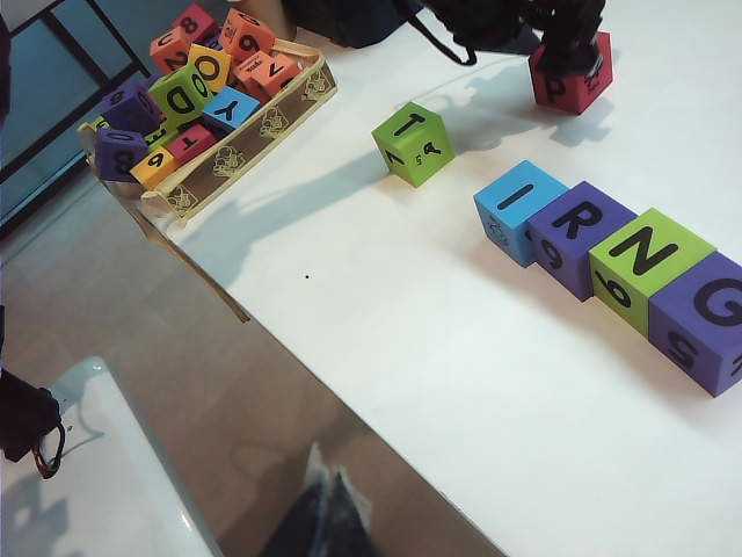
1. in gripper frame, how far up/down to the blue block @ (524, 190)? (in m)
0.068 meters down
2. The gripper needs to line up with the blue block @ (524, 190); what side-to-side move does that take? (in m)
0.111 meters right
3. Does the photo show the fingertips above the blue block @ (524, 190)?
no
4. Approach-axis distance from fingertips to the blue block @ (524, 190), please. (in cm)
30.4 centimeters
